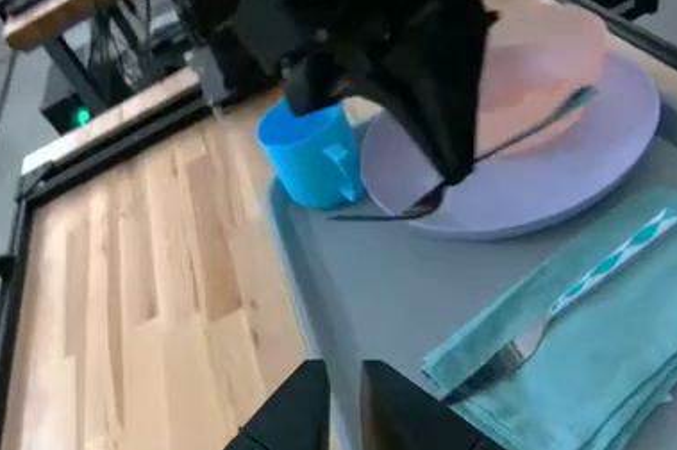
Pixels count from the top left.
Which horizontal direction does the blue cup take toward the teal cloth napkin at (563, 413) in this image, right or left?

Right

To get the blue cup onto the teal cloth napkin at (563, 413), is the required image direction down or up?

Down

